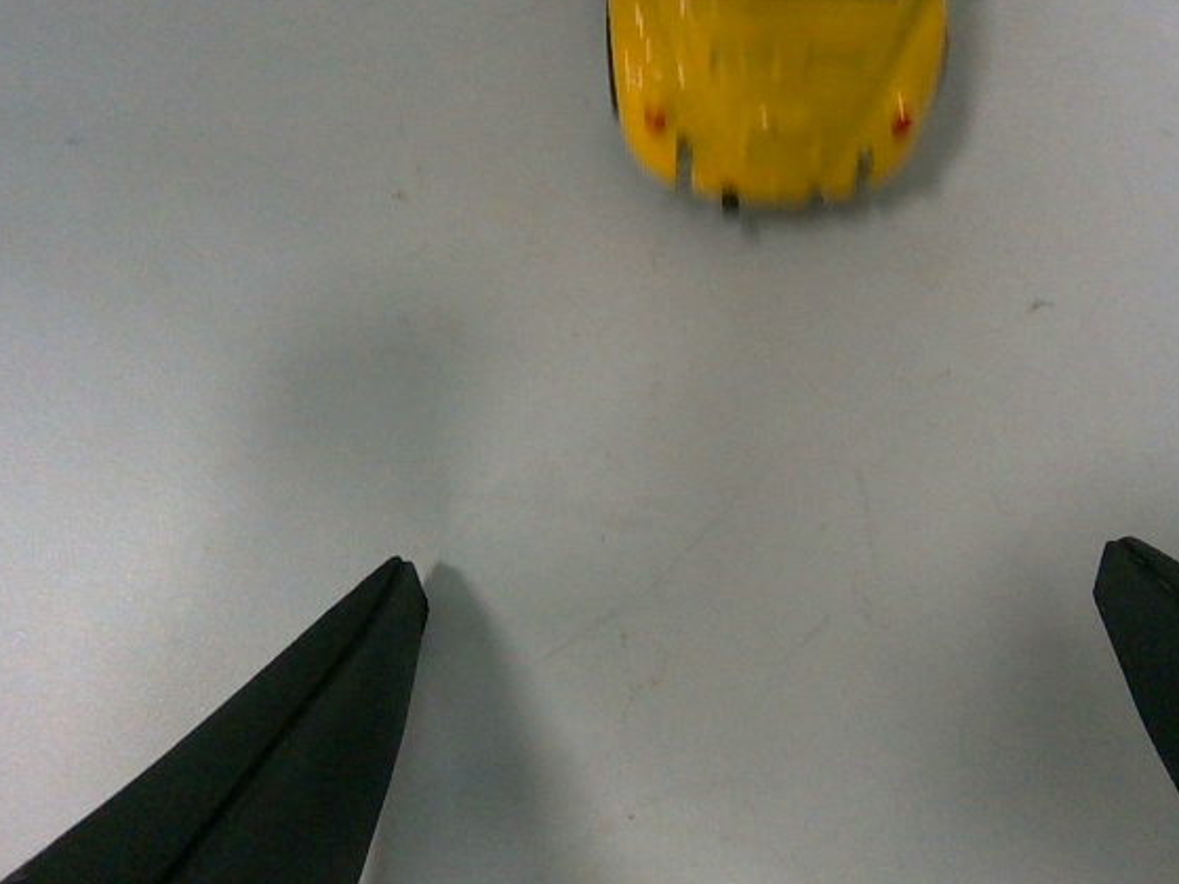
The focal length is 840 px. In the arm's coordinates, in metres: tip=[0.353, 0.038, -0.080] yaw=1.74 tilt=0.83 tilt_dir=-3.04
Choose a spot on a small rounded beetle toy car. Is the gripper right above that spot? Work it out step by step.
Small rounded beetle toy car: at (775, 1)
Spot straight below the gripper: (711, 581)
Offset right in the image ≈ 0.005 m
Offset up in the image ≈ 0.069 m
Image right, in the arm's axes = (cos(yaw), sin(yaw)) = (cos(1.74), sin(1.74)) = (-0.168, 0.986)
Image up, in the arm's axes = (-sin(yaw), cos(yaw)) = (-0.986, -0.168)
Move = offset right · image right + offset up · image up = 0.005 · (-0.168, 0.986) + 0.069 · (-0.986, -0.168) = (-0.069, -0.007) m
New position = tip + move = (0.353, 0.038) + (-0.069, -0.007) = (0.284, 0.031) m
Length of the move = √((-0.069)² + (-0.007)²) = 0.069 m
Lined up (within 0.02 m)? 0.069 ≥ 0.02, so no
